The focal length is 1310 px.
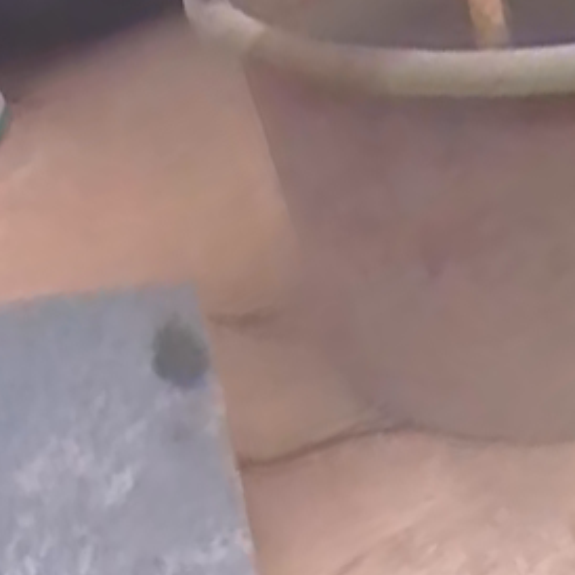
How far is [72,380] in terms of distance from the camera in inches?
19.96

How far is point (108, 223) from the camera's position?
76.1cm

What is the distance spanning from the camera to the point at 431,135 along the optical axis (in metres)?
0.456

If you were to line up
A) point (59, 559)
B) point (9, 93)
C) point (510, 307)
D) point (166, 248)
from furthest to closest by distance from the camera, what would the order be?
point (9, 93), point (166, 248), point (510, 307), point (59, 559)

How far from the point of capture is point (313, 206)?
0.525 metres

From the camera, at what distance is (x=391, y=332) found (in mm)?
554

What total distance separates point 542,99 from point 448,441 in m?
0.185

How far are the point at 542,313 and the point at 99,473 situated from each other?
0.600 feet

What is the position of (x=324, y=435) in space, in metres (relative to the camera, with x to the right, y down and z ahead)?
(0.017, 0.067, 0.586)

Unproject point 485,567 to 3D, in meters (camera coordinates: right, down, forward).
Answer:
(0.078, 0.110, 0.508)

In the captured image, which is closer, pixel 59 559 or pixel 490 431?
pixel 59 559

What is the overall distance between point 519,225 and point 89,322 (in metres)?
0.170

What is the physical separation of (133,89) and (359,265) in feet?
1.107

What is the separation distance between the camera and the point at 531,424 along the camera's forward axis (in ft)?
1.829

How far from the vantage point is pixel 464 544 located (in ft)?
1.706

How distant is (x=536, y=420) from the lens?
0.555 meters

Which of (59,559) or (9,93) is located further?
(9,93)

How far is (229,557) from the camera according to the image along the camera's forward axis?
1.553 ft

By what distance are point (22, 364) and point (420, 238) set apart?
0.530ft

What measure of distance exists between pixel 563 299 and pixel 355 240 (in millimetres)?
85

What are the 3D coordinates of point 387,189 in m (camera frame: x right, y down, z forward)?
(0.037, -0.036, 0.490)

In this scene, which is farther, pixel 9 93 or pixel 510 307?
pixel 9 93

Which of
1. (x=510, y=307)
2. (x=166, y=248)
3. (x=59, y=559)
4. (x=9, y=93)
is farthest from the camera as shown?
(x=9, y=93)
